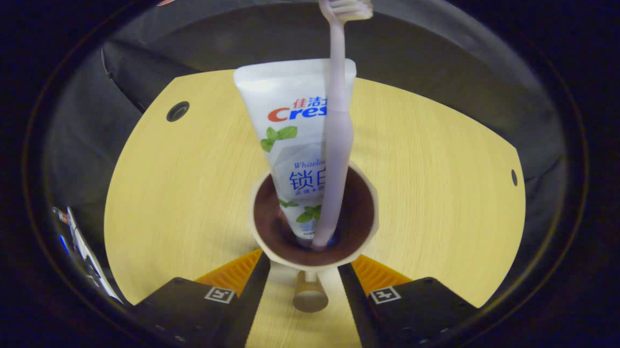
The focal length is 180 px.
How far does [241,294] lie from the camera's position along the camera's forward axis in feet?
0.22

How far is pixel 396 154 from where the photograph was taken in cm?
21.2

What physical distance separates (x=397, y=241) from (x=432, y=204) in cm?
7.6

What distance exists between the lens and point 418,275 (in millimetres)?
146

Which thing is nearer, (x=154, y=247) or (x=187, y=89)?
(x=154, y=247)

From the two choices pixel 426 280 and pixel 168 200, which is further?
pixel 168 200

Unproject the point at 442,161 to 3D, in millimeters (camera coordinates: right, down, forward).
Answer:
(198, -26, 212)

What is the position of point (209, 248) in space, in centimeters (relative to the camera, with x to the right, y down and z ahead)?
(-10.4, 8.7, 14.8)

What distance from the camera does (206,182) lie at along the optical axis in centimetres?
18.1

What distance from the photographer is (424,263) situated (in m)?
0.15

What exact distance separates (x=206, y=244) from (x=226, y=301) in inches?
4.85

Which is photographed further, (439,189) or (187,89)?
(187,89)

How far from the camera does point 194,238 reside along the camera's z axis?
153mm

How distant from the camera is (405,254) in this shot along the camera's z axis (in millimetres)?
157

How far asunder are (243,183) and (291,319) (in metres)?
0.18

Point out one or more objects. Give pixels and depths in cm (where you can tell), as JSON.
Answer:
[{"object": "pale lilac toothbrush", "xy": [337, 128]}, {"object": "pale wooden desktop", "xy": [172, 193], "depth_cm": 17.5}, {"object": "white toothpaste tube", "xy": [294, 139]}]

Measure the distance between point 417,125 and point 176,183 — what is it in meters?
0.36

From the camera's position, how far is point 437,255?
15.5cm
